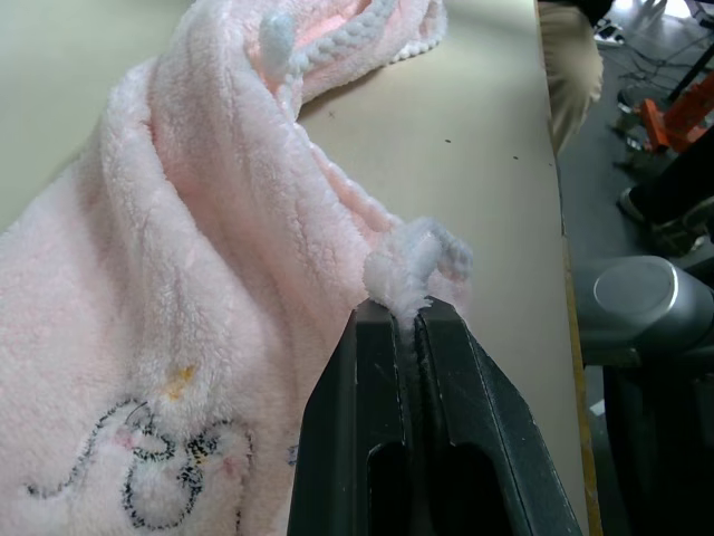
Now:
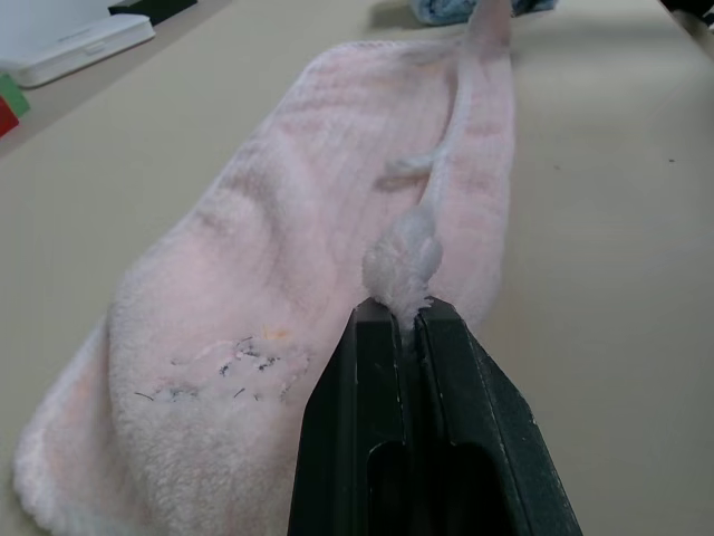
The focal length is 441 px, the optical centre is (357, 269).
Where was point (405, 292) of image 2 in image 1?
moved
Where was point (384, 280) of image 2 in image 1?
moved
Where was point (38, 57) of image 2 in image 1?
out of view
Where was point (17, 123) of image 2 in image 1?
out of view
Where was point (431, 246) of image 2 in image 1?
moved
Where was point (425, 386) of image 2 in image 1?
on the gripper
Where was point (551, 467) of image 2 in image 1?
on the gripper
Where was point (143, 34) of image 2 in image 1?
out of view
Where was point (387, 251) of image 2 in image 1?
moved
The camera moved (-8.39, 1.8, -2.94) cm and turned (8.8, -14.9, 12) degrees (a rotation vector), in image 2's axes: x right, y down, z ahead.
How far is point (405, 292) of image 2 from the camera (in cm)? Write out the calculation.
Match in image 1: it moved, so can't triangulate
Depth by eye ≈ 8.2 cm
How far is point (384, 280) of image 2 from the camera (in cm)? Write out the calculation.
Match in image 1: it moved, so can't triangulate
Depth by eye ≈ 8.4 cm
